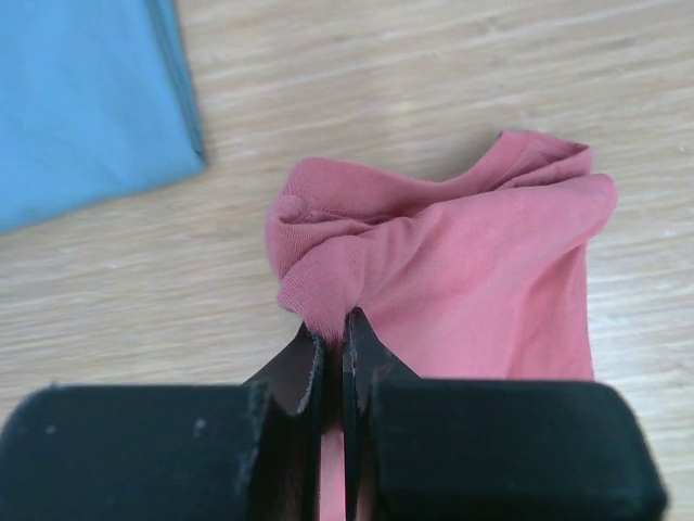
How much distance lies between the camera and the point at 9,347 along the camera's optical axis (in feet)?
1.120

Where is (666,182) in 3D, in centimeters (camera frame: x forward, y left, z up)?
(27.9, -21.1, 5.3)

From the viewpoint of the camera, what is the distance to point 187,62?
0.317 metres

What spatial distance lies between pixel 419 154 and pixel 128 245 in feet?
0.754

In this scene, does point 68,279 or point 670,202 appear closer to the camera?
point 670,202

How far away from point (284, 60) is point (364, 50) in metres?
0.059

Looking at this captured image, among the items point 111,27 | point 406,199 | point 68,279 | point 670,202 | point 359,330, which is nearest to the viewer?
point 359,330

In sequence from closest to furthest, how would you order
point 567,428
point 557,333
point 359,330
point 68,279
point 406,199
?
1. point 567,428
2. point 359,330
3. point 406,199
4. point 557,333
5. point 68,279

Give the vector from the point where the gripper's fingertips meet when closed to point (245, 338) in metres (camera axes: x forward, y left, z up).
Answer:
(0.168, 0.073, -0.038)

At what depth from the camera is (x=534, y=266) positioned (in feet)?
0.750

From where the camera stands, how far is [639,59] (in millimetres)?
279

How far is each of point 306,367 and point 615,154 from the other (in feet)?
0.934

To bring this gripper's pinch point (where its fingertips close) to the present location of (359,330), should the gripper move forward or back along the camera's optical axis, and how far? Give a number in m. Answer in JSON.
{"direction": "back", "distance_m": 0.032}

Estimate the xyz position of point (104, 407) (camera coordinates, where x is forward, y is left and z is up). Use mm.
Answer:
(32, 19, -11)

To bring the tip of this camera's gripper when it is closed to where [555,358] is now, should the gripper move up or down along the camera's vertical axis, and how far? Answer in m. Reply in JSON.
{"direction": "down", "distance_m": 0.038}

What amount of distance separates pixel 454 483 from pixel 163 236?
13.03 inches

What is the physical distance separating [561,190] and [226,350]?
248 mm

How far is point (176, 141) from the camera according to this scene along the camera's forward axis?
0.973ft

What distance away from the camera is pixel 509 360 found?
0.239m

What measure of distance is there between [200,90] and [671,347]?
14.87 inches

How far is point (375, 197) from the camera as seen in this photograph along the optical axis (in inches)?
8.17

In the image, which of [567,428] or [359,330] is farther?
[359,330]

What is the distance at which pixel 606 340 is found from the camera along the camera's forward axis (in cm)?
28.6

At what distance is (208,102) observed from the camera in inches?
12.45

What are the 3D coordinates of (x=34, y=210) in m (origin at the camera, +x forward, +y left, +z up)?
(0.311, 0.232, 0.039)

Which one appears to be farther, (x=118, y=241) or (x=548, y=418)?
(x=118, y=241)

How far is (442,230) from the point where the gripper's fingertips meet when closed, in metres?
0.077
